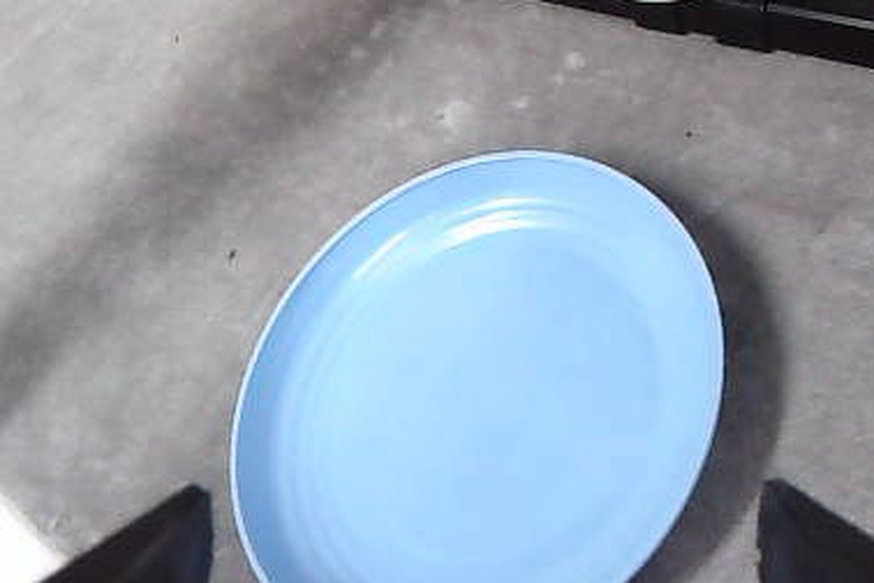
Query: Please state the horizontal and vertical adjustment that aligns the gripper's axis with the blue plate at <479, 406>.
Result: left: 0.1 cm; down: 11.9 cm
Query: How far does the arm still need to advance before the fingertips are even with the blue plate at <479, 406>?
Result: roughly 24.3 cm
